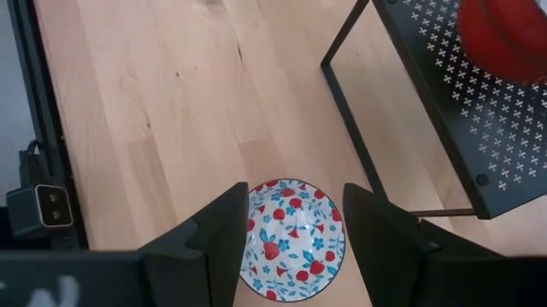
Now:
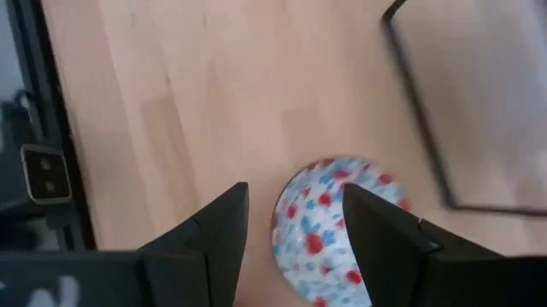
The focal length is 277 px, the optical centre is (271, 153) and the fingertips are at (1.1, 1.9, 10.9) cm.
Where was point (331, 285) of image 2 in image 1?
[283, 282]
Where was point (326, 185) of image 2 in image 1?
[278, 202]
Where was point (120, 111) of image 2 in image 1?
[111, 152]
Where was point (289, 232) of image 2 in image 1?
[248, 242]
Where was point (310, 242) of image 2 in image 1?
[267, 249]
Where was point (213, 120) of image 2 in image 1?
[186, 155]
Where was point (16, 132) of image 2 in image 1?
[31, 175]
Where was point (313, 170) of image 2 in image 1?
[261, 191]
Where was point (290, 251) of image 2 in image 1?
[249, 257]
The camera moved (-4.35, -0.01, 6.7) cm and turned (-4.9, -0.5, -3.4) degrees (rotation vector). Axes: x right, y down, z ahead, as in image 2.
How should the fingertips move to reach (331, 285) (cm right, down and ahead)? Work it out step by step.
Same point in image 1: (283, 282)
Lens distortion: small
Without the rotation = (283, 282) rotated by (4.9, 0.5, 3.4) degrees = (278, 255)
Shift in x = 278 - 331 = -53 px
Pixels from centre = 278 - 271 = 7 px
Depth = (focal length · move right - pixels from centre · move ahead) / shift = (277 · (-4.35) - 7 · 6.7) / (-53) = (-1204.95 - 46.9) / (-53) = -1251.85 / (-53) = 23.6 cm
Right of the camera ≈ 5.1 cm
Down from the camera ≈ 11.4 cm
From the fingertips = (right, down, depth) - fingertips = (5.1, 11.4, 23.6) - (1.1, 1.9, 10.9) = (4.0, 9.5, 12.7) cm
If I closed now, would that point be between the fingertips? no
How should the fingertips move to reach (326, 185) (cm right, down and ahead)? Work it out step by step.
Same point in image 1: (278, 202)
Lens distortion: small
Without the rotation = (278, 202) rotated by (4.9, 0.5, 3.4) degrees = (278, 178)
Shift in x = 278 - 326 = -48 px
Pixels from centre = 278 - 271 = 7 px
Depth = (focal length · move right - pixels from centre · move ahead) / shift = (277 · (-4.35) - 7 · 6.7) / (-48) = (-1204.95 - 46.9) / (-48) = -1251.85 / (-48) = 26.1 cm
Right of the camera = (x - centre x) · depth / focal length = (326 - 271) · 26.1 / 277 = 5.2 cm
Down from the camera = (y - centre y) · depth / focal length = (185 - 153) · 26.1 / 277 = 3.0 cm
From the fingertips = (right, down, depth) - fingertips = (5.2, 3.0, 26.1) - (1.1, 1.9, 10.9) = (4.1, 1.1, 15.2) cm
If I closed now, would that point be between the fingertips? no
